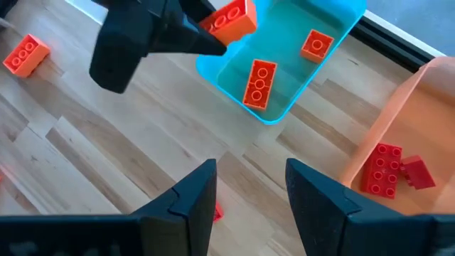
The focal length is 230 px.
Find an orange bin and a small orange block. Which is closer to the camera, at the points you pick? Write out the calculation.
Orange bin: at (414, 124), depth ≈ 29.9 cm
Small orange block: at (23, 60), depth ≈ 37.6 cm
Compare the depths: 29.9 < 37.6
Answer: orange bin
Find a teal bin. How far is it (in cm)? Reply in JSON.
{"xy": [288, 17], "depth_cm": 34.1}
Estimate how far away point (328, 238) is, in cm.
6.8
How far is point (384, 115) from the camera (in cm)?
27.9
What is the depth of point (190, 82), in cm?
35.1
